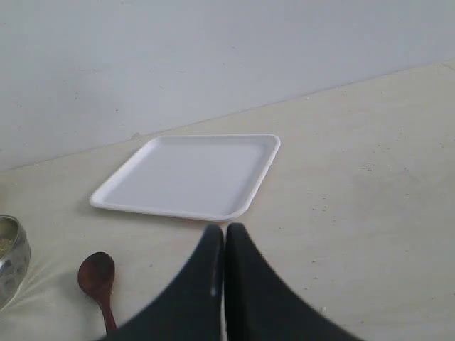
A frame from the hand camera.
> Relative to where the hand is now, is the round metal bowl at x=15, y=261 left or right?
Left.
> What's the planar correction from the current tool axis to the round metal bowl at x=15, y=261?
Left by 232 millimetres and down by 176 millimetres.
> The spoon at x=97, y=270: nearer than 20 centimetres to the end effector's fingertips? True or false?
False.
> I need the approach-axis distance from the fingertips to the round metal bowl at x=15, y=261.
231 millimetres.
